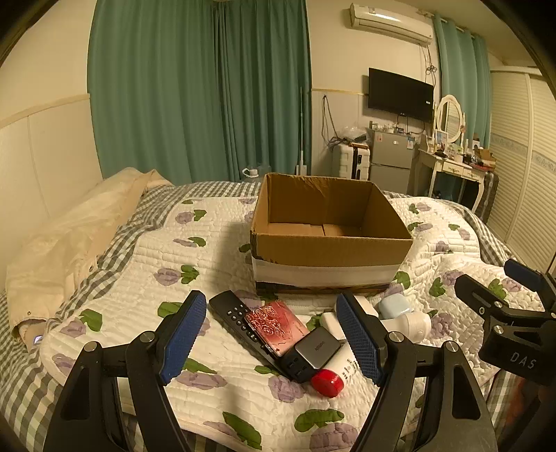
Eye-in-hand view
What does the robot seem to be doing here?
It seems to be picking up small items from the bed, perhaps to put them in the brown box.
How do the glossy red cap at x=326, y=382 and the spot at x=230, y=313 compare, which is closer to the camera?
the glossy red cap
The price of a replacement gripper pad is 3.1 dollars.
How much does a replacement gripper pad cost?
A replacement gripper pad costs 3.1 dollars.
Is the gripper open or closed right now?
It's open.
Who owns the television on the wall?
Can't tell from the photo.
